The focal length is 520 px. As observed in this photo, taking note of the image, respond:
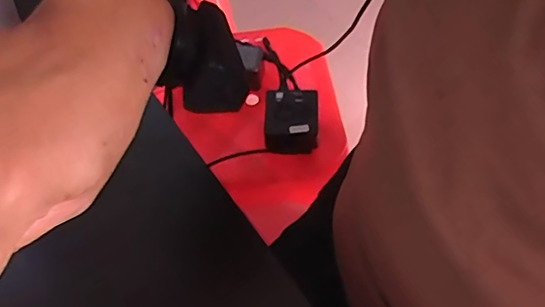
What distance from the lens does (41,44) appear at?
20.5 centimetres

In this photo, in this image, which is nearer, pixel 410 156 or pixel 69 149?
pixel 69 149

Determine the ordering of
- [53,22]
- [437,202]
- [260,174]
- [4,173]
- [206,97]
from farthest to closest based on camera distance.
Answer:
[260,174]
[206,97]
[437,202]
[53,22]
[4,173]

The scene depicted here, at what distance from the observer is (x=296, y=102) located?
72.1cm

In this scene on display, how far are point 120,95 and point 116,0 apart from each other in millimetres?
44

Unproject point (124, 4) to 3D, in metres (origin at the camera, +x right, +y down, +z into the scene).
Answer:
(-0.064, -0.064, 0.227)

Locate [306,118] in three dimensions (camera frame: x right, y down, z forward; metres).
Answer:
(0.046, -0.046, 0.699)

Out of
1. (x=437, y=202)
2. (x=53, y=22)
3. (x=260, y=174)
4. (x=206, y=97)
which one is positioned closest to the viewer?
(x=53, y=22)

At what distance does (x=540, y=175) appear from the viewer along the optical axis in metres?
0.201

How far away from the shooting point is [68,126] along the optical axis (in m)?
0.192

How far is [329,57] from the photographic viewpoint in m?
0.750

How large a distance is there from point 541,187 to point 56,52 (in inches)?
7.68

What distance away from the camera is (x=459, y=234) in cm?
23.6

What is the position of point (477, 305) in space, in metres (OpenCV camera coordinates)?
(0.099, 0.073, 0.252)

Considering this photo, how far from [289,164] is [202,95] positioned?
0.462 metres

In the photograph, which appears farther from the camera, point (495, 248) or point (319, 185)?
point (319, 185)

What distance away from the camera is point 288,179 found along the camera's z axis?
28.74 inches

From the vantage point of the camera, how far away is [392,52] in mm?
257

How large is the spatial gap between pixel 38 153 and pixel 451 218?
0.575ft

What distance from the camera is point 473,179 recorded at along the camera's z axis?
226 millimetres

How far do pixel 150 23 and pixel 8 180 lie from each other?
9.5 cm

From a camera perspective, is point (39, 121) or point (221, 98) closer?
point (39, 121)

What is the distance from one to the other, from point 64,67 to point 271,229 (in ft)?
1.858
